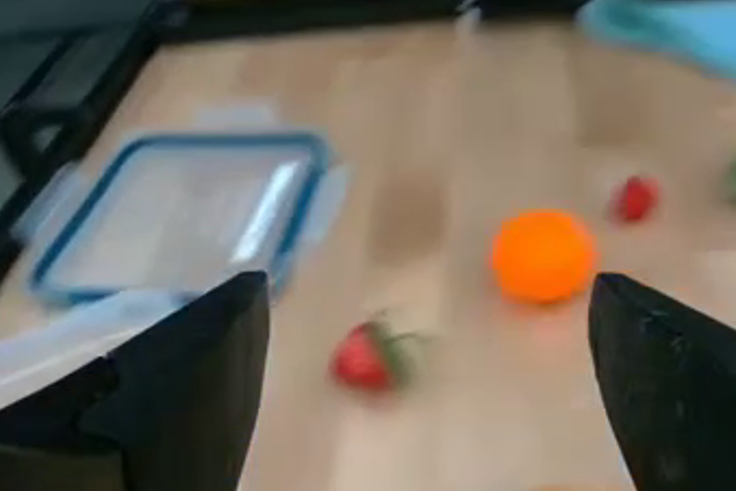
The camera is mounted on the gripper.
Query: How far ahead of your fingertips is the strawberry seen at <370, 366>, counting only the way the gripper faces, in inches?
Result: The axial distance from the jaws to the strawberry seen at <370, 366> is 8 in.
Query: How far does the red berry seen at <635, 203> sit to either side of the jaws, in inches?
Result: The lateral move that lines the hand up with the red berry seen at <635, 203> is 6 in right.
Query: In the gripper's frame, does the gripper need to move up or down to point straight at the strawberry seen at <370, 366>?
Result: In the gripper frame, the vertical direction toward the strawberry seen at <370, 366> is down.
